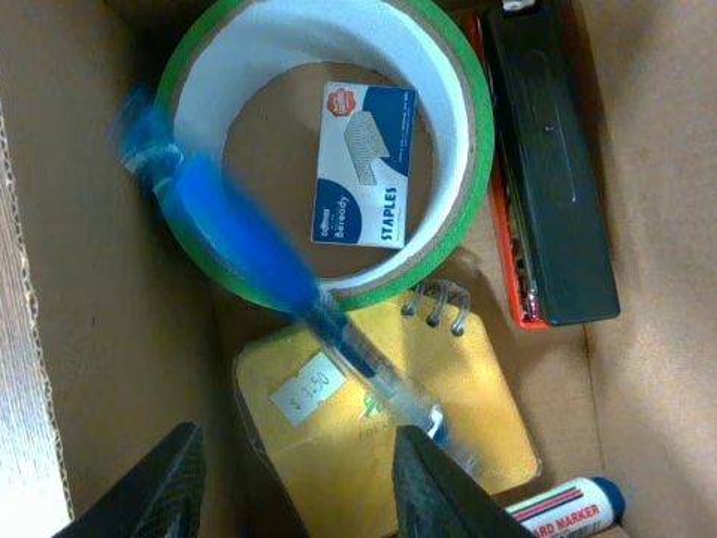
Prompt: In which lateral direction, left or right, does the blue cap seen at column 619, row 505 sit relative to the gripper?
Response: right

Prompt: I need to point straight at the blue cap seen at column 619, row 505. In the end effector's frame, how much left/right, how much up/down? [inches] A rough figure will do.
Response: right 4 inches, then down 3 inches

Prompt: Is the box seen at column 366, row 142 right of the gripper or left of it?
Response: right

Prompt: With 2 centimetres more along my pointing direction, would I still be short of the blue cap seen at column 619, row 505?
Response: yes

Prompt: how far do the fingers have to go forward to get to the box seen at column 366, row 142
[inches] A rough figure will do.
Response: 3 inches

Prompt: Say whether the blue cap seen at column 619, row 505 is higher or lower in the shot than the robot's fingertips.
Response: lower

